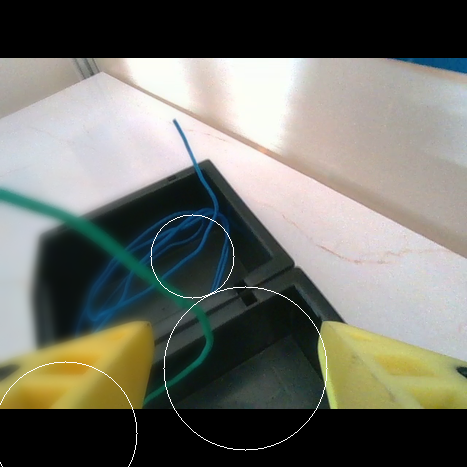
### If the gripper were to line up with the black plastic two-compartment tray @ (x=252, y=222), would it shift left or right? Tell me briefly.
The lateral correction needed for the black plastic two-compartment tray @ (x=252, y=222) is to the right.

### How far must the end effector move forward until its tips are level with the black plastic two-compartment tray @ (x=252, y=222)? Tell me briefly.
The approach-axis offset between the TCP and the black plastic two-compartment tray @ (x=252, y=222) is 104 millimeters.

